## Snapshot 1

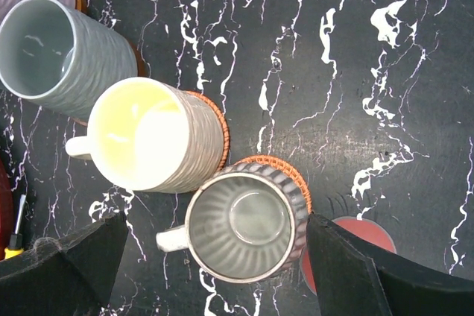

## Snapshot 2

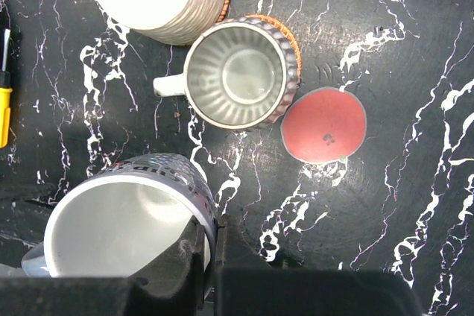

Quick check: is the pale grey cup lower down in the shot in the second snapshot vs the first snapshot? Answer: no
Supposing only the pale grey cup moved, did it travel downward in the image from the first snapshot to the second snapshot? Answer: no
